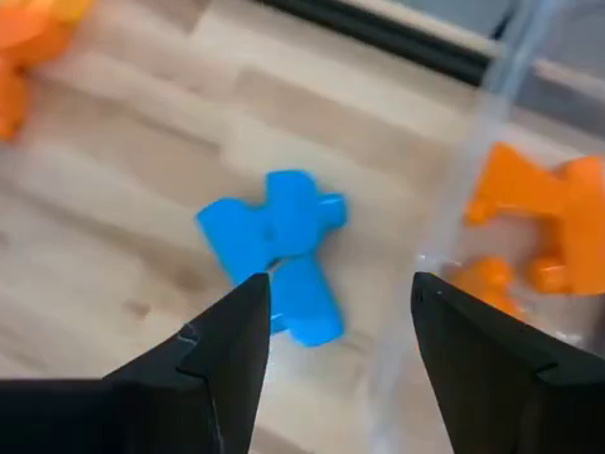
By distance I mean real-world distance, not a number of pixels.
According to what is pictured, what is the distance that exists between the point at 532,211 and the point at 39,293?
1.304ft

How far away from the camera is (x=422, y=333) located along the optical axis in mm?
98

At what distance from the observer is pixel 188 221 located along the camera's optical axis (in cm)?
34.4

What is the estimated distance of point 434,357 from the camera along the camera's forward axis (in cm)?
9.2

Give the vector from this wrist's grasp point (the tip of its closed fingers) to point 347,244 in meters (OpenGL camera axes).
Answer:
(0.023, 0.004, -0.220)

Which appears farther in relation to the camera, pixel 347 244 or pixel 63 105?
pixel 63 105

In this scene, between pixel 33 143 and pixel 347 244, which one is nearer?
pixel 347 244

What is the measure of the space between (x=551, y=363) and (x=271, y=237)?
0.25m

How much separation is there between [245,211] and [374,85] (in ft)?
0.49

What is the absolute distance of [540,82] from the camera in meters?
0.30

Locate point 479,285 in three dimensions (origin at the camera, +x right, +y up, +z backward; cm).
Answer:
(12.6, -4.2, -28.9)

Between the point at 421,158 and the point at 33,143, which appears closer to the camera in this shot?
the point at 421,158

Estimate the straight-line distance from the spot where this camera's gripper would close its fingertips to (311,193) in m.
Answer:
0.20

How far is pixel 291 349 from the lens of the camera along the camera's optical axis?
0.33 meters

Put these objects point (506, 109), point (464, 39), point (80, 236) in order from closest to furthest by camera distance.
point (506, 109) < point (464, 39) < point (80, 236)

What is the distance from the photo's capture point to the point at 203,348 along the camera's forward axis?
0.217ft

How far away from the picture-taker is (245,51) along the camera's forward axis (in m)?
0.35

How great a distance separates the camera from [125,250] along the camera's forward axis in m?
0.35

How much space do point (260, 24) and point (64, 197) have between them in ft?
0.74

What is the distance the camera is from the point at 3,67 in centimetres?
34.4

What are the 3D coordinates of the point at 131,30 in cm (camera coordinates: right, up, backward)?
(-15.1, 17.4, -36.4)

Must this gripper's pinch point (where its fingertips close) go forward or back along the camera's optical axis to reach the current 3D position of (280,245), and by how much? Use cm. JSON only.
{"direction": "forward", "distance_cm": 19.4}

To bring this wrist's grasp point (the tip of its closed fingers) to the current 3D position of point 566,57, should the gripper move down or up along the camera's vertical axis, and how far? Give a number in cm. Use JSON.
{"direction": "up", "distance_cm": 11.8}

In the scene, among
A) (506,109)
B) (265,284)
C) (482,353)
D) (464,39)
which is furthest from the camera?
(464,39)

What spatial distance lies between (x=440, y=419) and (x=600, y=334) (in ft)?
0.44

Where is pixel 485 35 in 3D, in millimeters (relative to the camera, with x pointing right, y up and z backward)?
(148, 154, -325)

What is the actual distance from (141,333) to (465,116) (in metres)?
0.32
